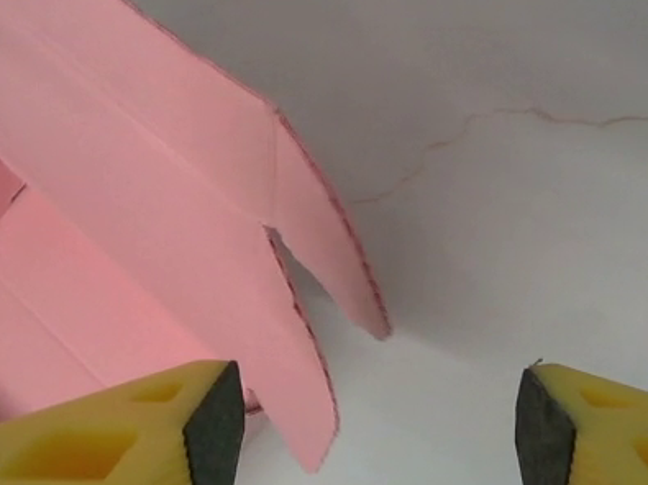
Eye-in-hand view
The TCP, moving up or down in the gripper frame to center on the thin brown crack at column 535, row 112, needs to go 2 cm down.
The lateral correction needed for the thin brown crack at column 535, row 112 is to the right.
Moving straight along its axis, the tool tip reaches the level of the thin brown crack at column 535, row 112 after 16 cm.
